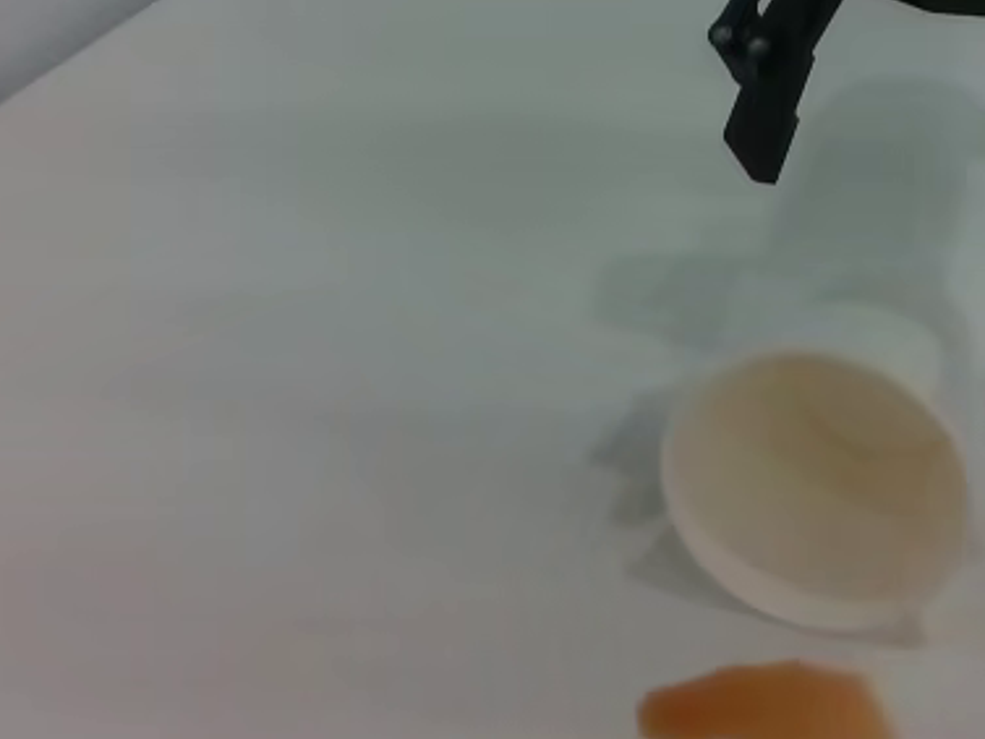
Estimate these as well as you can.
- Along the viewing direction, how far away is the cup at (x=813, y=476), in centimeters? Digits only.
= 41.3
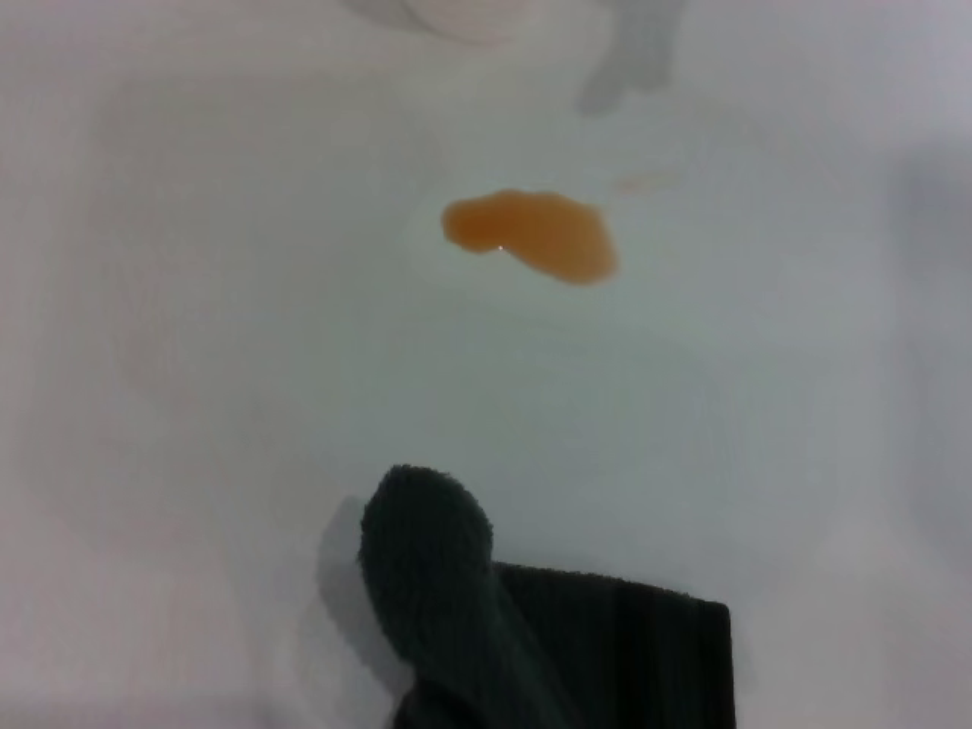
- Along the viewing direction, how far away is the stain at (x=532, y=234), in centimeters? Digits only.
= 28.8
